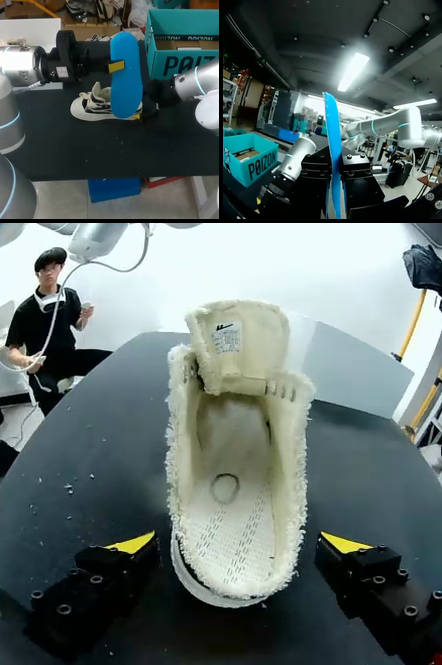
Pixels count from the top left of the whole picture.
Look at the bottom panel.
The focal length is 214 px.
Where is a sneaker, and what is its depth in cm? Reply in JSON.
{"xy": [234, 455], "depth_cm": 19.5}
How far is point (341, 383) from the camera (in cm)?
34.4
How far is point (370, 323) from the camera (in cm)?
108.8
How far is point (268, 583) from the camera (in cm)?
8.6
